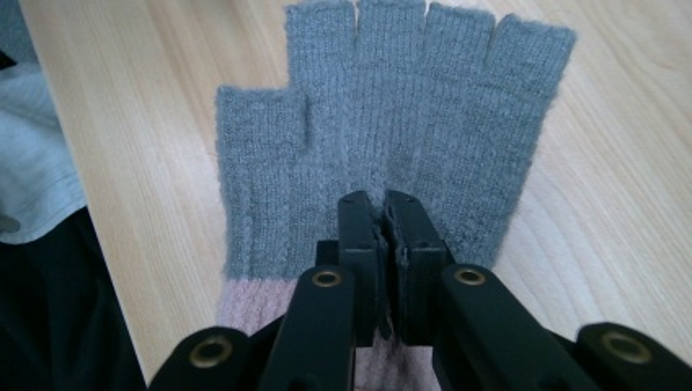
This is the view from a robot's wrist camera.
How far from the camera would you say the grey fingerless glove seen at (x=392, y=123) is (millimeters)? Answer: 103
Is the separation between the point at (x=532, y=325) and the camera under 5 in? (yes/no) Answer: Yes
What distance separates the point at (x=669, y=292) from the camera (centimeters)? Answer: 18.8
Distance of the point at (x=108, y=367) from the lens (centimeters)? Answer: 21.9
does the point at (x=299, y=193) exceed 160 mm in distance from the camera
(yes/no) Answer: No
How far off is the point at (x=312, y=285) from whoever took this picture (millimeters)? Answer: 65
